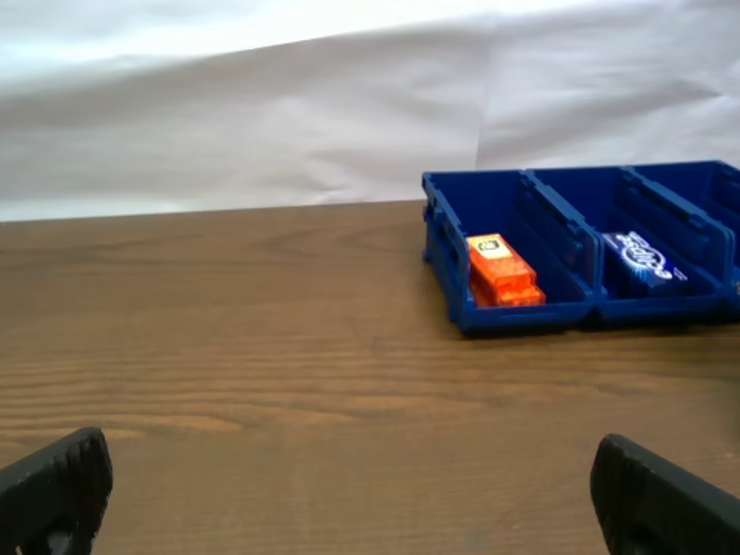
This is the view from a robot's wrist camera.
Find any tray. Give the pixel, then the depth in centimeters. Format: JSON
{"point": [446, 256], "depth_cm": 41.6}

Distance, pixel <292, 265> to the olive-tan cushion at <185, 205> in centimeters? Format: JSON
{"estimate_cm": null}

What's the depth to pixel <130, 290> in centimeters? Format: JSON
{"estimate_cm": 45.4}

Can you tell me which is farther away, pixel <689, 221> or pixel <65, 54>? Format: JSON
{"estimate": "pixel <65, 54>"}

